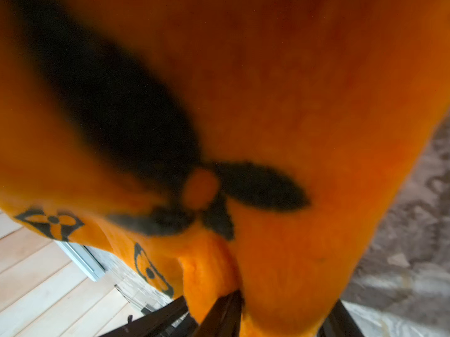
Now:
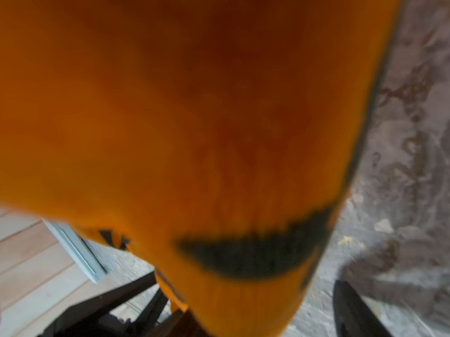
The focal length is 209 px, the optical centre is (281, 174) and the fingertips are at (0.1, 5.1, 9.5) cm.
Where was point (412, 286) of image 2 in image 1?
[427, 318]
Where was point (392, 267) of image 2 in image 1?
[405, 298]
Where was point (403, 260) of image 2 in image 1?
[419, 293]
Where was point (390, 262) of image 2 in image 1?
[404, 294]
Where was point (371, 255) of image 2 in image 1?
[383, 285]
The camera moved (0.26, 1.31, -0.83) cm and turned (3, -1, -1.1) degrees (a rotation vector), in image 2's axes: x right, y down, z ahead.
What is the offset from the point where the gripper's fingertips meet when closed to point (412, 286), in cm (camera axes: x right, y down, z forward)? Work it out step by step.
Match in image 1: (427, 318)
Lens distortion: small
Without the rotation = (427, 318) rotated by (-3, 1, 1.1) degrees = (435, 340)
Disparity in y = 340 - 286 = 54 px
Pixels from centre = 340 - 174 = 166 px
Depth = (focal length · move down - pixels from centre · move ahead) / disparity = (209 · 1.31 - 166 · (-0.83)) / 54 = (273.79 - (-137.78)) / 54 = 411.57 / 54 = 7.6 cm
Right of the camera ≈ 4.8 cm
Down from the camera ≈ 3.8 cm
Offset = (right, down, depth) - fingertips = (4.8, 3.8, 7.6) - (0.1, 5.1, 9.5) = (4.7, -1.3, -1.9) cm
Between the fingers? no
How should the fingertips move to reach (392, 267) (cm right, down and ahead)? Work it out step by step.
Match in image 1: (405, 298)
Lens distortion: small
Without the rotation = (405, 298) rotated by (-3, 1, 1.1) degrees = (412, 317)
Disparity in y = 317 - 267 = 50 px
Pixels from centre = 317 - 174 = 143 px
Depth = (focal length · move down - pixels from centre · move ahead) / disparity = (209 · 1.31 - 143 · (-0.83)) / 50 = (273.79 - (-118.69)) / 50 = 392.48 / 50 = 7.8 cm
Right of the camera ≈ 4.2 cm
Down from the camera ≈ 3.3 cm
Offset = (right, down, depth) - fingertips = (4.2, 3.3, 7.8) - (0.1, 5.1, 9.5) = (4.1, -1.8, -1.7) cm
Between the fingers? no
